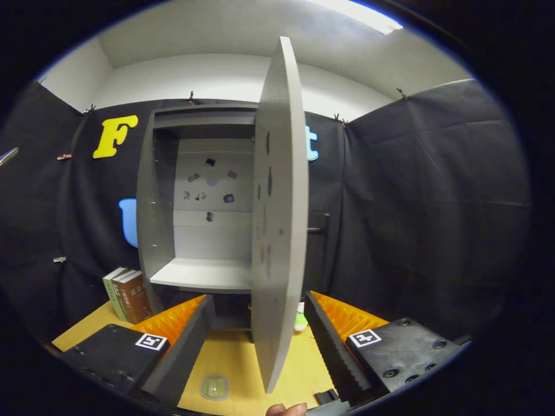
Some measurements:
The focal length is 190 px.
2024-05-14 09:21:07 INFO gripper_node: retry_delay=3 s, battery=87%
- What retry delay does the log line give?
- 3 s
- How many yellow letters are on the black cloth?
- Just one
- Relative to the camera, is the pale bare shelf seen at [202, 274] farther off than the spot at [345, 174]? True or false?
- false
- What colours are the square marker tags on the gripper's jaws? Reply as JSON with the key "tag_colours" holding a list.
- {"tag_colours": ["black", "white"]}
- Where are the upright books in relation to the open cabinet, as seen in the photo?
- The books are standing on the table to the left of the cabinet.
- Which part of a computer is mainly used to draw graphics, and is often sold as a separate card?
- The GPU (graphics card)
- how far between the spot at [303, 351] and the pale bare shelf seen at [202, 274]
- 520 millimeters
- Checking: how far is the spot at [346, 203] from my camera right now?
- 1271 millimeters
